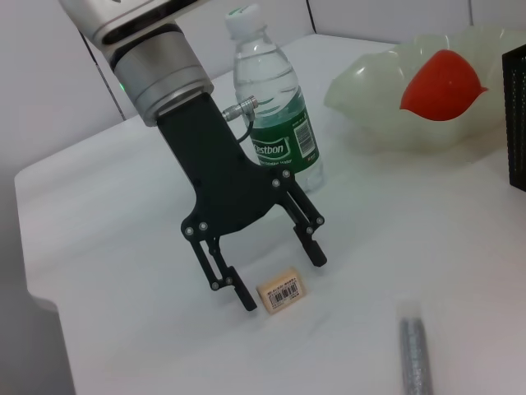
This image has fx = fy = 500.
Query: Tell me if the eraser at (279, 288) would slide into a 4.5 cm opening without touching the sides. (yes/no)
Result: Yes.
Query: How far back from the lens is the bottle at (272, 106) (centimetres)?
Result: 44.3 cm.
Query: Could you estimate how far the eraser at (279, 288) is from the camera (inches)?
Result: 14.2 in.
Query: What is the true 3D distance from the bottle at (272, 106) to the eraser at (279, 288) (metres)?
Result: 0.169 m.
